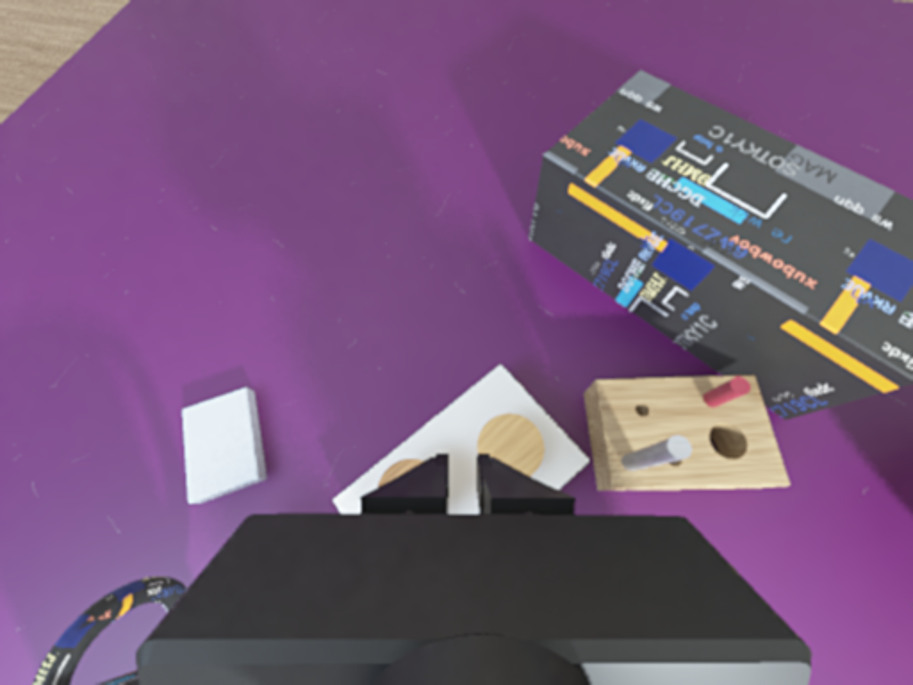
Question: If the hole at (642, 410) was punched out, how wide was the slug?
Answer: approx. 7 millimeters

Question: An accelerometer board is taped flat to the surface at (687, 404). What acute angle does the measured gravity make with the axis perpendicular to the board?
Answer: approx. 0 degrees

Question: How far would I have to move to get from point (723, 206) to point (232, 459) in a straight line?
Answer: approx. 298 millimeters

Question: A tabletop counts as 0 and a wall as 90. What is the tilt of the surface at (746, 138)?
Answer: approx. 0 degrees

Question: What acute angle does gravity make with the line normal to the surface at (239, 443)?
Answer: approx. 0 degrees

